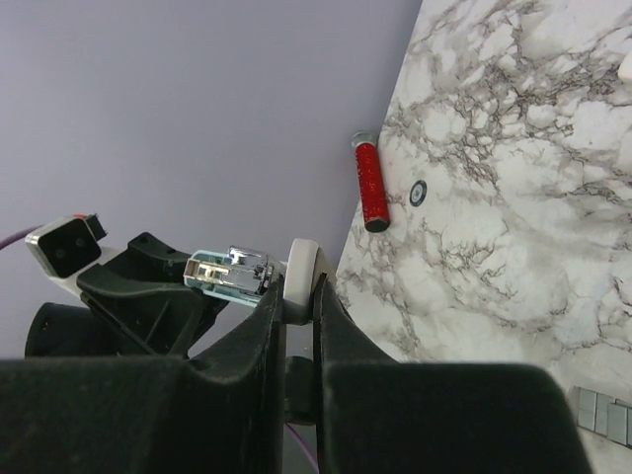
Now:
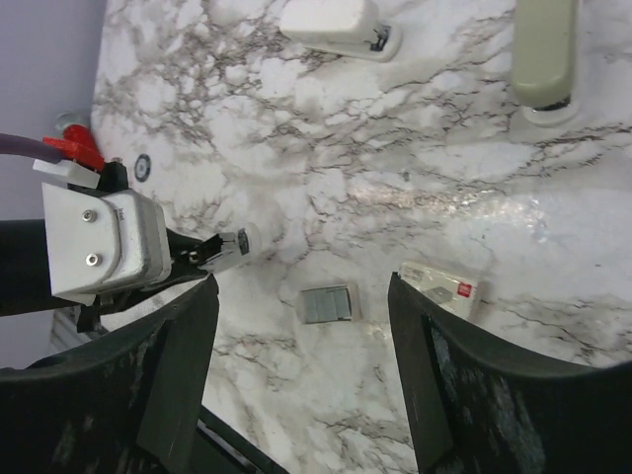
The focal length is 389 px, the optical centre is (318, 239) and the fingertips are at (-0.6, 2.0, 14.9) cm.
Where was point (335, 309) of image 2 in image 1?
[625, 429]
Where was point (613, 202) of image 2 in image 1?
out of view
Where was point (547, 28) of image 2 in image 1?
out of view
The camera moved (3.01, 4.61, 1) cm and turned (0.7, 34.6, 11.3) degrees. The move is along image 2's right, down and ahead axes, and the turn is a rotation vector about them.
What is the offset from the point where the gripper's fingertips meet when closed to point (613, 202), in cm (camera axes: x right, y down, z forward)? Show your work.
Match in image 1: out of view, so can't triangulate
Depth by eye ≈ 21.2 cm
Right of the camera ≈ 16.3 cm
Down from the camera ≈ -2.0 cm
From the fingertips = (right, down, depth) − fingertips = (16.3, -2.0, 21.2) − (-0.6, 2.0, 14.9) = (16.9, -4.0, 6.3) cm
Between the fingers? no
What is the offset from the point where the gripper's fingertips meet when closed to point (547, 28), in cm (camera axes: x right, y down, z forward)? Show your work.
Match in image 1: out of view, so can't triangulate
Depth by eye ≈ 19.4 cm
Right of the camera ≈ 11.6 cm
Down from the camera ≈ -10.7 cm
From the fingertips = (right, down, depth) − fingertips = (11.6, -10.7, 19.4) − (-0.6, 2.0, 14.9) = (12.2, -12.7, 4.5) cm
Between the fingers? no
